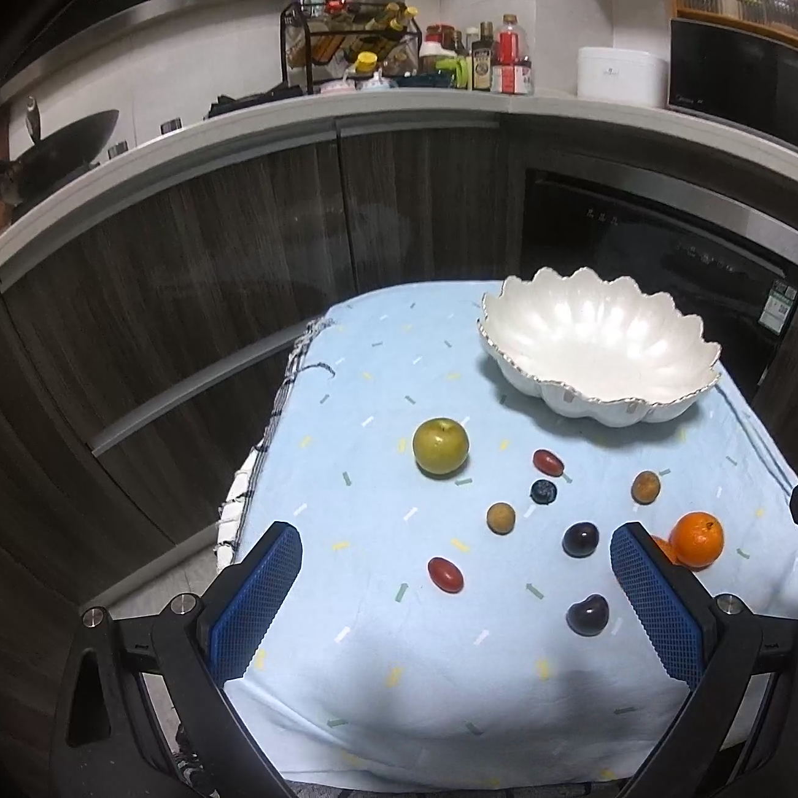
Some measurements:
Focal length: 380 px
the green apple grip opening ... 1.8 inches.
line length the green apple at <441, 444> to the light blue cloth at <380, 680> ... 7.3 inches.
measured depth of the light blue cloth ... 7.8 inches.
